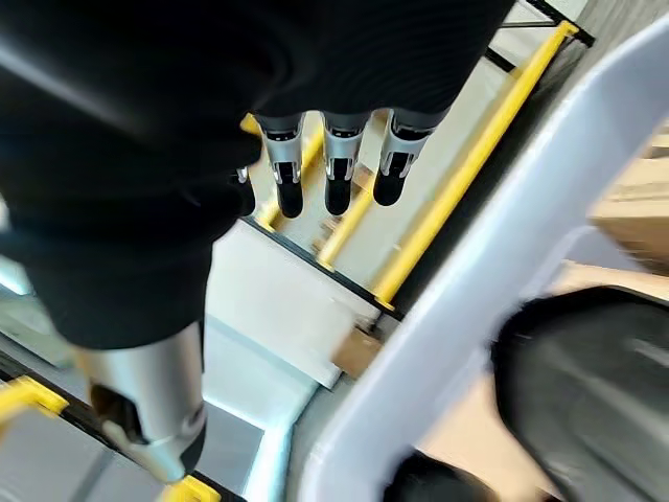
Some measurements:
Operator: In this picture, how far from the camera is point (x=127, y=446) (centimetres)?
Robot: about 7.1 centimetres
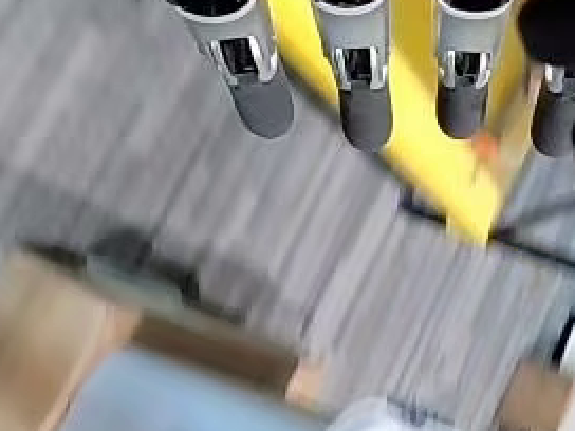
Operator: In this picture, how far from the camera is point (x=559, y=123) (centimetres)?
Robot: about 14.9 centimetres
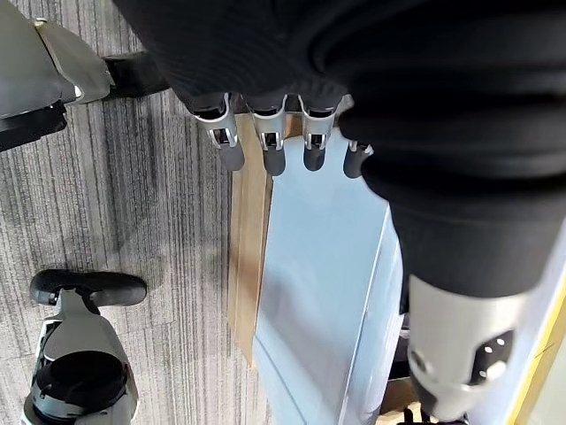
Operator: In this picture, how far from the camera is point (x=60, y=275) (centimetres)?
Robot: about 52.0 centimetres
